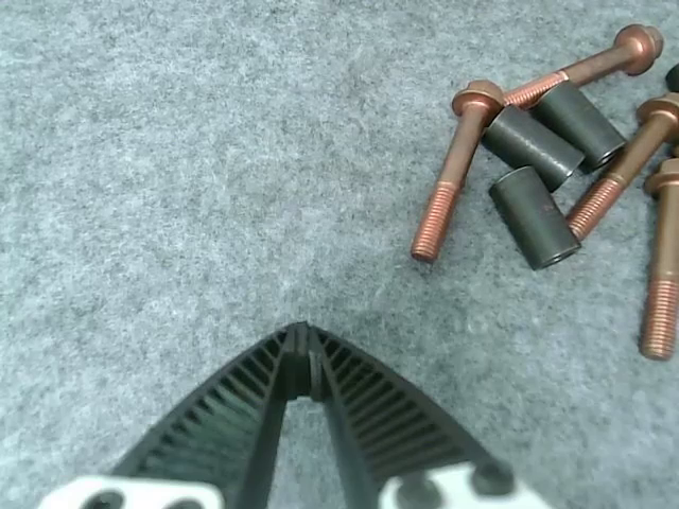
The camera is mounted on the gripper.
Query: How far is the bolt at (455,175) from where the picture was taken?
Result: Estimated at 6.9 in.
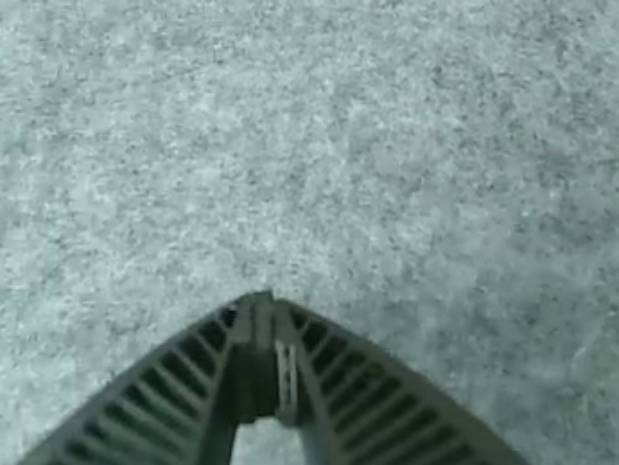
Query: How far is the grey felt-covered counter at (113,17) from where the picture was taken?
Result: Estimated at 8.7 in.
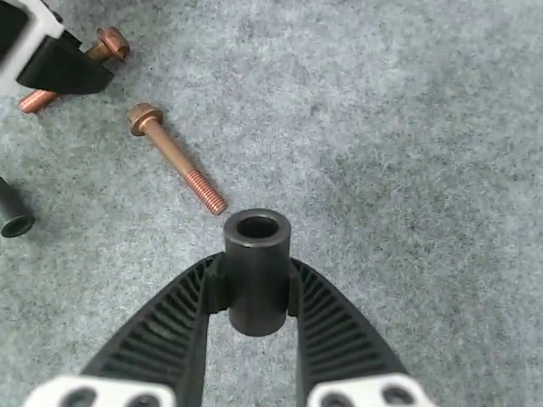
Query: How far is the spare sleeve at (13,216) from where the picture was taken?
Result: Estimated at 8.2 in.
